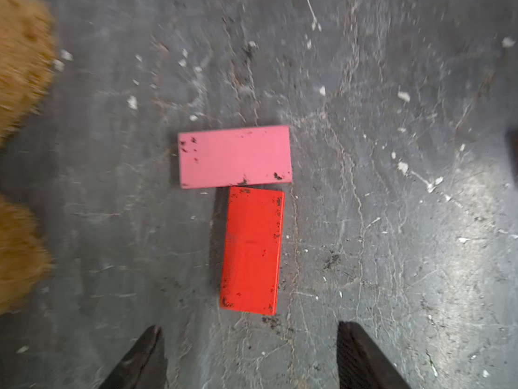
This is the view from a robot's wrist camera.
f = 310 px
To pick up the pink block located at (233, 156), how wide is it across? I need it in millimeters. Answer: To grasp the pink block located at (233, 156), the gripper must open about 28 mm.
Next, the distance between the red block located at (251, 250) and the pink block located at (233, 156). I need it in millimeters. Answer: The pink block located at (233, 156) lies at a distance from the red block located at (251, 250) of about 46 mm.
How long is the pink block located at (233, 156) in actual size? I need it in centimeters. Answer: A ruler laid along the pink block located at (233, 156) would read about 5.9 cm.
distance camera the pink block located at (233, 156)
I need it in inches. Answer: The pink block located at (233, 156) lies at roughly 6.5 in from the camera.
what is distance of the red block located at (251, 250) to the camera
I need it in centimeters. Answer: The red block located at (251, 250) sits 16.2 cm from the camera.
